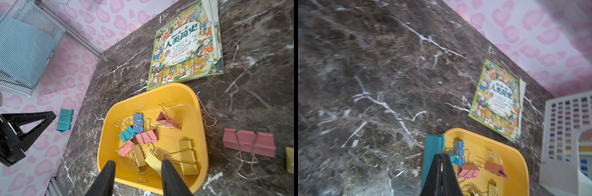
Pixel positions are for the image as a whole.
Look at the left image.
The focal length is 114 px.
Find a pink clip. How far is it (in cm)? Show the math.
Position in the image: (249, 142)
Opposite edges: (248, 152), (251, 131)
Span in the image = √((251 − 248)² + (152 − 131)²) = 21 px
Real span ≈ 2.8 cm
Depth = focal length × real span / span in the image = 114 × 2.8 / 21 = 15.2 cm
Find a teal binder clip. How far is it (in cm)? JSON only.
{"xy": [64, 122], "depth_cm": 25.4}
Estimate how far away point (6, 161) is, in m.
0.188
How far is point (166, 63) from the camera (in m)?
0.329
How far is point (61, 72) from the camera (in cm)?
65.2
